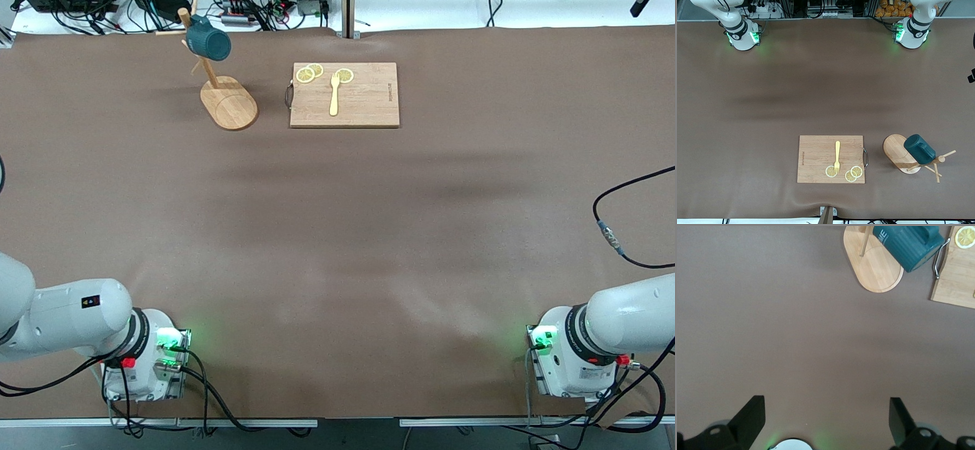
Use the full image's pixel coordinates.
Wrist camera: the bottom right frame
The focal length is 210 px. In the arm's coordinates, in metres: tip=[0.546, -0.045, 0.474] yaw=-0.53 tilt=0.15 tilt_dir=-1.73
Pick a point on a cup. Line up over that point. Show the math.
Cup: pixel (907, 233)
Spot straight below the gripper: (828, 314)
Error right in the picture ≈ 0.129 m
Error up in the picture ≈ 0.167 m
Picture right, in the arm's axes = (cos(yaw), sin(yaw)) = (cos(-0.53), sin(-0.53)) = (0.863, -0.506)
Picture up, in the arm's axes = (-sin(yaw), cos(yaw)) = (0.506, 0.863)
Move = error right × picture right + error up × picture up = 0.129 × (0.863, -0.506) + 0.167 × (0.506, 0.863) = (0.196, 0.079) m
Target = tip + move = (0.546, -0.045) + (0.196, 0.079) = (0.742, 0.034) m
Length of the move = √(0.196² + 0.079²) = 0.211 m
Lined up before the move (within 0.02 m)? 0.211 ≥ 0.02, so no
